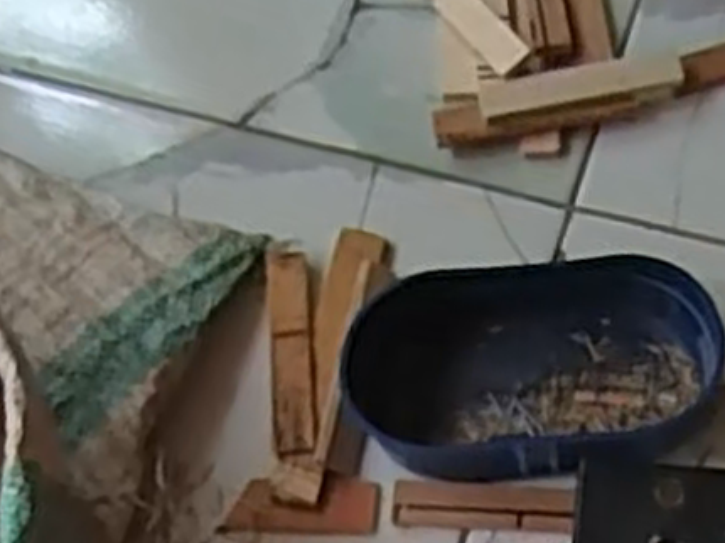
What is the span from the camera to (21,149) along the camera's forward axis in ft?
3.028

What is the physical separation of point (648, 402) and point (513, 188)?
0.413 feet

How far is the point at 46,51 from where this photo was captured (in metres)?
0.682

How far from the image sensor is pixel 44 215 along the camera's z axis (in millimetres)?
608

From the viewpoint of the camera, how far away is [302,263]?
1.958ft

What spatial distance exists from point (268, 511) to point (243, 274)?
0.360 ft

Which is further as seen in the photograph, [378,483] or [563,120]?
[563,120]

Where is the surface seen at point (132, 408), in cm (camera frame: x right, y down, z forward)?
(-9.7, 5.9, 56.0)

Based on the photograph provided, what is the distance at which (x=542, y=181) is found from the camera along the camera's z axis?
0.605 m

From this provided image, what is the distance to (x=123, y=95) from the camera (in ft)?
2.210

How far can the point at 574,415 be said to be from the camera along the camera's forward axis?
54.9cm

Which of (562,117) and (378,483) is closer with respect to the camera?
(378,483)

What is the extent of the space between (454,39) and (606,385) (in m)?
0.194

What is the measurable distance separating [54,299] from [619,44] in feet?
0.961

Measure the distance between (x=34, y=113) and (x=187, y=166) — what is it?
313 millimetres

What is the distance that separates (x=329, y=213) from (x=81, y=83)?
15.7cm

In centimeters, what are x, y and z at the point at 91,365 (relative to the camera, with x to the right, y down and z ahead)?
(-11.6, 4.1, 57.1)

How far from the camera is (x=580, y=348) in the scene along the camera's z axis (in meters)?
0.560

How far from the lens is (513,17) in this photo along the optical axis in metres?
0.628

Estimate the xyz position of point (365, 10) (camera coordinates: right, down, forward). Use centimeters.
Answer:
(0.3, -13.1, 66.2)
